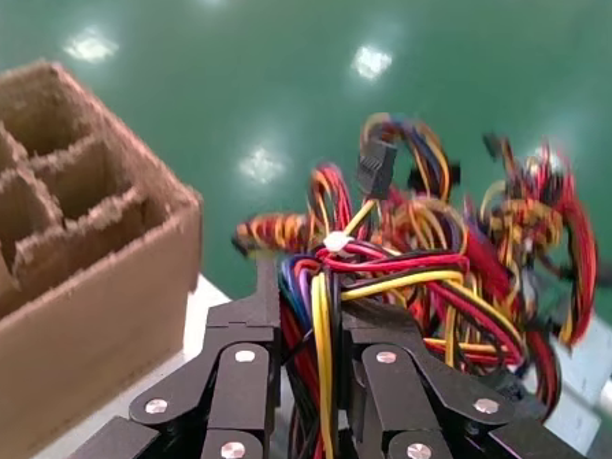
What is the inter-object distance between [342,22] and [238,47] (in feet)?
1.744

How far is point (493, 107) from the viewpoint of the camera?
245.1cm

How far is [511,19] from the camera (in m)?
2.944

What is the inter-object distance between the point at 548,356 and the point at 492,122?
214.0 cm

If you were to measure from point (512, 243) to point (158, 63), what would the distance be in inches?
80.48

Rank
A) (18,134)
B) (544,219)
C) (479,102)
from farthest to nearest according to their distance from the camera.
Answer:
(479,102) > (18,134) > (544,219)

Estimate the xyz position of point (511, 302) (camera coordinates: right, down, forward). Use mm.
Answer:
(124, 45, 369)

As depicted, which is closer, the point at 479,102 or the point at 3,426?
the point at 3,426

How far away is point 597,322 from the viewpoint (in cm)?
46.1

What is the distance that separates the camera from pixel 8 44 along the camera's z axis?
2.135 metres

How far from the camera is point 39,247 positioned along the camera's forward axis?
1.704 feet

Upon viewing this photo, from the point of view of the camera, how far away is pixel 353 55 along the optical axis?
2.519 meters

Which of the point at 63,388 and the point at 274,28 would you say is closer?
the point at 63,388

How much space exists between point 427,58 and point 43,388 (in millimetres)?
2376

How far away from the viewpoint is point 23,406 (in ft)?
1.747

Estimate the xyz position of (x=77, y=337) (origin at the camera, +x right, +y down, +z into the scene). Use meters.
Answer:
(-0.209, 0.099, 0.527)

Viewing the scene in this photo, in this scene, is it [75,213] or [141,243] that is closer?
[141,243]

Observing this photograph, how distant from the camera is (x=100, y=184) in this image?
25.52 inches

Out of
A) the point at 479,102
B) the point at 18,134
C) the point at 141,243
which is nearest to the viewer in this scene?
the point at 141,243

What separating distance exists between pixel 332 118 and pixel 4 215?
1.741m

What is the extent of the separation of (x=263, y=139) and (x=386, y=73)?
0.693 m

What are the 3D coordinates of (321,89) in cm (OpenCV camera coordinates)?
(5.2, -52.8, 232.2)

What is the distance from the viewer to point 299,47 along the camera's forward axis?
2483 millimetres
